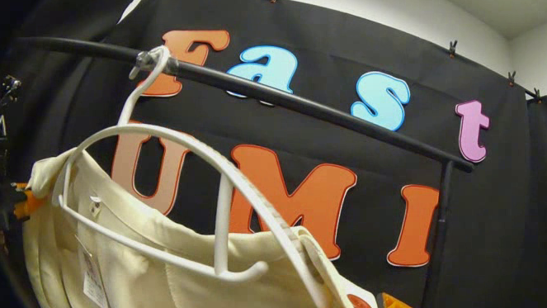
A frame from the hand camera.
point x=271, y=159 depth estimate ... 817 mm
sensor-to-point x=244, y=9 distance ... 985 mm
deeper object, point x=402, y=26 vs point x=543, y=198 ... Point x=402, y=26
